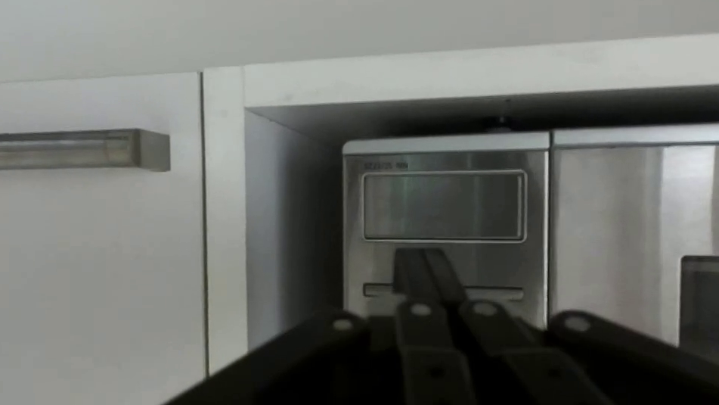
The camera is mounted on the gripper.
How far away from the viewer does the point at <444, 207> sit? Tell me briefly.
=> Its depth is about 0.244 m.
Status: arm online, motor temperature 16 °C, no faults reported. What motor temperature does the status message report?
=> The reported motor temperature is 16 °C.
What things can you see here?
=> A silver appliance, white cabinetry, a metallic handle and a black gripper.
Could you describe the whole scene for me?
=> A silver appliance with a rectangular panel on its front sits inside a white cabinet opening. To the left is a white cabinet door with a metallic handle. Dark gripper fingers reach in from the bottom of the view.
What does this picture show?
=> It shows a black gripper in front of a silver appliance set into white cabinetry.
